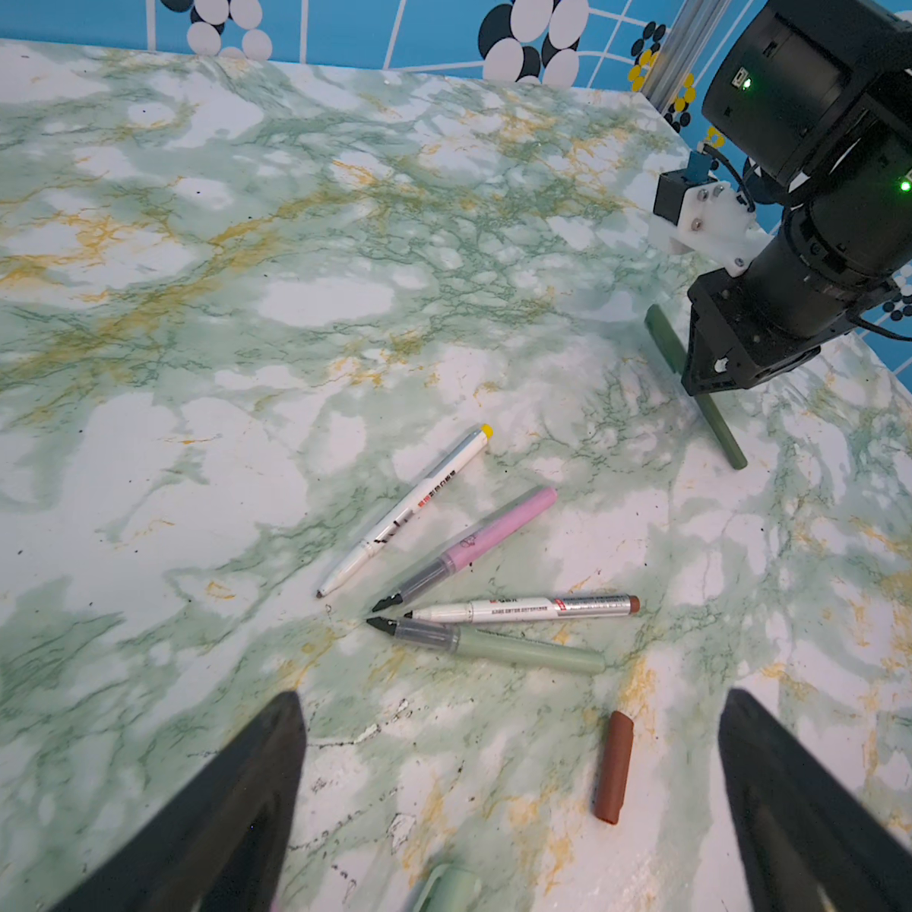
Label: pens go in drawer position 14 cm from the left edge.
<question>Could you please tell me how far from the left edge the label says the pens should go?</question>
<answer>The label says the pens should go 14 cm from the left edge.</answer>
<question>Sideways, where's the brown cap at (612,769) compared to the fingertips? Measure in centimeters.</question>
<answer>About 5 cm to the right, I think.</answer>
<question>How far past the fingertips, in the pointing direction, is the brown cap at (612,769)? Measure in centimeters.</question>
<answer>Roughly 8 cm.</answer>
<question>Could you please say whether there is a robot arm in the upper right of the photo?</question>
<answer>Yes, there is a black robot arm in the upper right.</answer>
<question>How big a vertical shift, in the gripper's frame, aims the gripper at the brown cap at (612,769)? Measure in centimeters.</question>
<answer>Move 15 cm down.</answer>
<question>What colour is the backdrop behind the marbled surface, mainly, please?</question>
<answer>Blue</answer>
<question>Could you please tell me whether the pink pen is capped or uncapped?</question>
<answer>Uncapped</answer>
